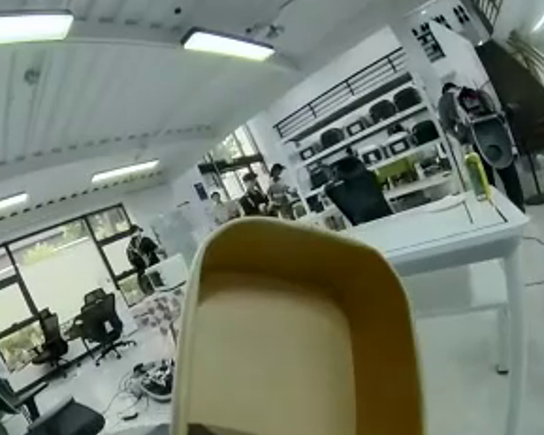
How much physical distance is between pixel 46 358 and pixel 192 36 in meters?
4.776

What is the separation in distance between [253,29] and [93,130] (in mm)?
2277

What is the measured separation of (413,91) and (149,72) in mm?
2983

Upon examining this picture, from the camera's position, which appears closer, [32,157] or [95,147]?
[32,157]

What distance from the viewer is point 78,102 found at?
2517 millimetres

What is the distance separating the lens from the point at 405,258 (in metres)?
0.734

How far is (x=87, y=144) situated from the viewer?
3368mm

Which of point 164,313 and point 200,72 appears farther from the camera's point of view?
point 200,72

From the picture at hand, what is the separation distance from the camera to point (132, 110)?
10.964 ft

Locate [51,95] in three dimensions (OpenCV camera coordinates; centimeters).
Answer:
(-196.0, -130.1, 214.4)

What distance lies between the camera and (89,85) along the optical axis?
2.409 m

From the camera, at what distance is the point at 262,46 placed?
2.905 metres

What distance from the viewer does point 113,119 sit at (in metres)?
3.258

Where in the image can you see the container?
(300,358)

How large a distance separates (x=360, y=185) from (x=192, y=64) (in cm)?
239.7

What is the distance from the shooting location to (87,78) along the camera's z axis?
7.525 feet

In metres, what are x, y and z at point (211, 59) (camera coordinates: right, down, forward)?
(-0.614, -1.919, 3.287)
